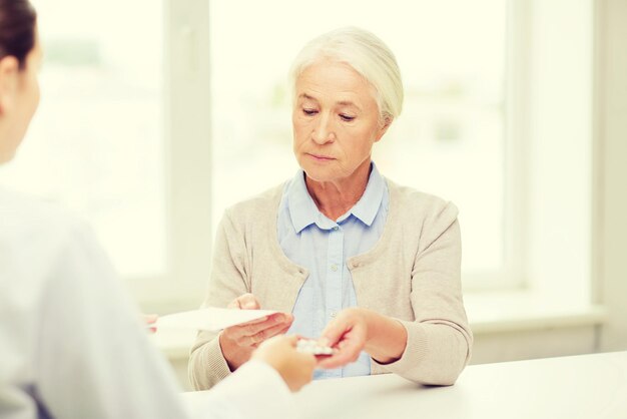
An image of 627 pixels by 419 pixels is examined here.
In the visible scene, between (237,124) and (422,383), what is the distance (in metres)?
1.47

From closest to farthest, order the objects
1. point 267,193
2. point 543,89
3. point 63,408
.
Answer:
1. point 63,408
2. point 267,193
3. point 543,89

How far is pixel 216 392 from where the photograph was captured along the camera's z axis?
99 cm

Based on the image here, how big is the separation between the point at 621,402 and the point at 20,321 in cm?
119

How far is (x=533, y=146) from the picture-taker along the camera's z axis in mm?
3193

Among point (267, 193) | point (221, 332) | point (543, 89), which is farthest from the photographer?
point (543, 89)

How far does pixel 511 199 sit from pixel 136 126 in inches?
57.9

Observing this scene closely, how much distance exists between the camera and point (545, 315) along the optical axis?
2.85 metres

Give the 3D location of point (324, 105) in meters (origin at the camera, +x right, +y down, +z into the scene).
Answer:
(0.02, -0.23, 1.79)

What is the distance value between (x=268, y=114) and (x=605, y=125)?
1.19 metres

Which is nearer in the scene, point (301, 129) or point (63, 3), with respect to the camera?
point (301, 129)

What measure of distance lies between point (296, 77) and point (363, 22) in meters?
1.22

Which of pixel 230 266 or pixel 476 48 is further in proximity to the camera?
pixel 476 48

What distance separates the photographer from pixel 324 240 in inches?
73.0

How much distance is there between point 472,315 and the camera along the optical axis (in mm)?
2820

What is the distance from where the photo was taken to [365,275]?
5.90ft

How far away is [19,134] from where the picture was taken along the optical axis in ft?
2.93

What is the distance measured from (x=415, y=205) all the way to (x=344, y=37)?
1.34ft

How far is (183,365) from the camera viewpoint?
249 cm

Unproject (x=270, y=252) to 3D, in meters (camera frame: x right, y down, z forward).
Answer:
(-0.10, 0.10, 1.84)

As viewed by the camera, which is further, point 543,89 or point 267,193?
point 543,89

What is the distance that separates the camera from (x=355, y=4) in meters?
2.97

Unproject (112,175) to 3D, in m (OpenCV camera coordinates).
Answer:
(-0.66, -0.11, 2.72)
